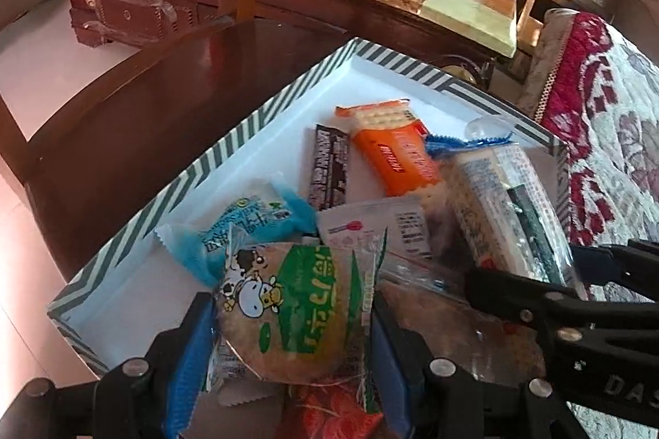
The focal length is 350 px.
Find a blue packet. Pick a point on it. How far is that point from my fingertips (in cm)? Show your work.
Where the fingertips would meet: pixel (286, 301), depth ~ 13.1 cm
Blue packet: pixel (271, 212), depth ~ 19.0 cm
Ahead = object depth - fingertip depth = 19.0 - 13.1 = 5.9 cm
Right of the fingertips ~ -0.8 cm
Down from the fingertips ~ -3.4 cm
Total distance = sqrt(ahead**2 + right**2 + down**2) = sqrt(5.9**2 + (-0.8)**2 + (-3.4)**2) = 6.9 cm
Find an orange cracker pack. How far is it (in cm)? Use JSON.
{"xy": [384, 130], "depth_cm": 24.0}
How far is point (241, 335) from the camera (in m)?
0.106
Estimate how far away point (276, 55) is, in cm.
33.8
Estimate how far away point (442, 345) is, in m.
0.125
